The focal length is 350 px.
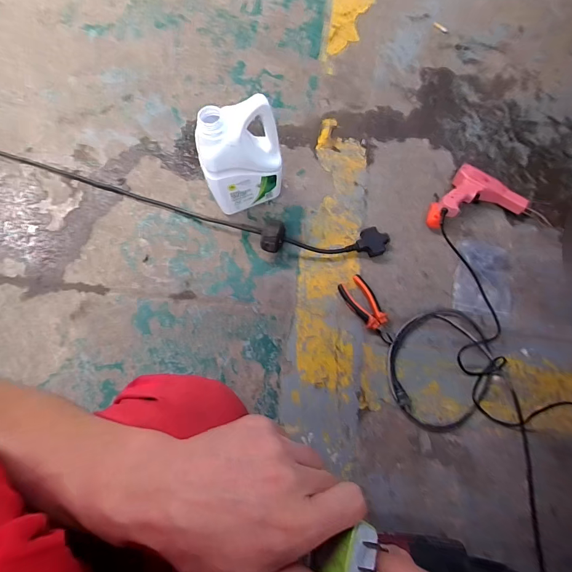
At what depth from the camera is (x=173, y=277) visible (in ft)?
2.498

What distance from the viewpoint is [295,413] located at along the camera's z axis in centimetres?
66.3

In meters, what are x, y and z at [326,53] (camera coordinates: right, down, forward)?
(0.115, -0.652, 0.978)

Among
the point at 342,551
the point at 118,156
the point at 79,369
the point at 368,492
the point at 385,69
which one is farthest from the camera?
the point at 385,69

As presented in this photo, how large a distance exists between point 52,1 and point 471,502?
5.482ft

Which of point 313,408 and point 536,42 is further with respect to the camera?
point 536,42

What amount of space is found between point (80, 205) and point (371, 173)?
0.698 m

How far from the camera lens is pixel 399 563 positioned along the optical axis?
22.4 cm

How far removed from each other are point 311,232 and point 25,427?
0.645 meters

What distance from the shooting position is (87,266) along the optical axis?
773 millimetres

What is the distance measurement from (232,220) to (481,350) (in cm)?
59.7

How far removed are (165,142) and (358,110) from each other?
51.3cm

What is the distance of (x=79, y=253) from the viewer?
78.2cm

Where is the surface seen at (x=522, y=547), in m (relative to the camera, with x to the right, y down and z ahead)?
(0.399, 0.441, 0.588)

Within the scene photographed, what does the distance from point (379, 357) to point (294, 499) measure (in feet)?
1.719

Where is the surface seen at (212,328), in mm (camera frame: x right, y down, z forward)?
(-153, 88, 724)

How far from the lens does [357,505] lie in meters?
0.214

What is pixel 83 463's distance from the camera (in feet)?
0.740

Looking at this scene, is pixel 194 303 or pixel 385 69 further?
pixel 385 69

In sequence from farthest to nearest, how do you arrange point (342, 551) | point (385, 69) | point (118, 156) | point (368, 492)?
point (385, 69) > point (118, 156) > point (368, 492) > point (342, 551)

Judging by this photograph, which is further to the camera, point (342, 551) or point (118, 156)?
point (118, 156)

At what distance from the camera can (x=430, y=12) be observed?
3.445ft

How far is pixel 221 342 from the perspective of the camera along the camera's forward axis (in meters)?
0.715
